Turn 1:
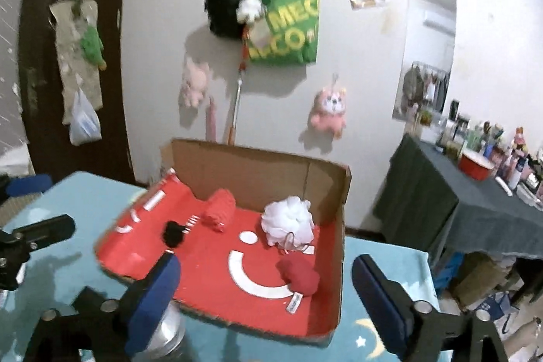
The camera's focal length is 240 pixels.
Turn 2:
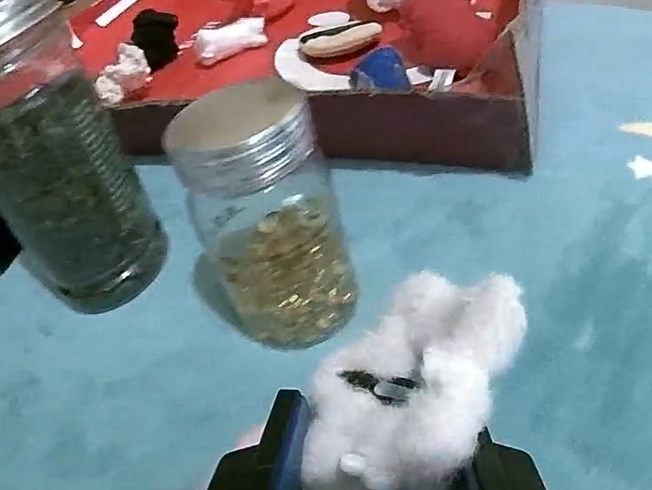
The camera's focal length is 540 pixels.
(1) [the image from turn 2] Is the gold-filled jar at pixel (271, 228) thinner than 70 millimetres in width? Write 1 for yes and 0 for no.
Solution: 1
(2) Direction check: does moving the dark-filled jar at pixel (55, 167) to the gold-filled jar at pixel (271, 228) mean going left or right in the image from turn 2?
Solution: right
